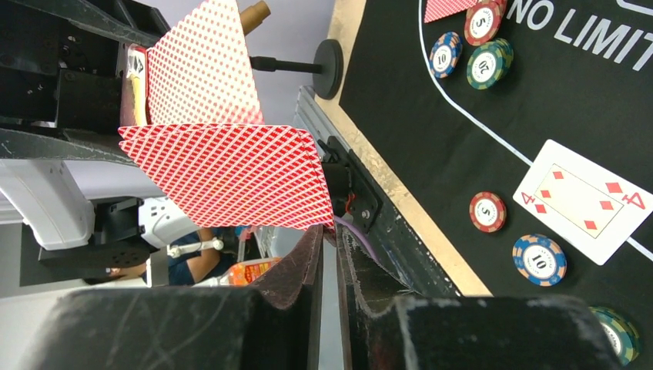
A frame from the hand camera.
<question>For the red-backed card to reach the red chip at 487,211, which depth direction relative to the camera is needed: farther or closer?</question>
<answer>farther</answer>
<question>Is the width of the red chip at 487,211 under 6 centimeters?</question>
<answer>yes</answer>
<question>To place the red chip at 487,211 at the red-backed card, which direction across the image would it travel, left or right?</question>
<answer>left</answer>
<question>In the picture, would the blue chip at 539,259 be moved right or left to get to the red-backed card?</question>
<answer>left</answer>
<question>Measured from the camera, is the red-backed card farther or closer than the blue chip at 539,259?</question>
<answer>closer</answer>
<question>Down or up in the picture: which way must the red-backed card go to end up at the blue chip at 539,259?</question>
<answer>down</answer>
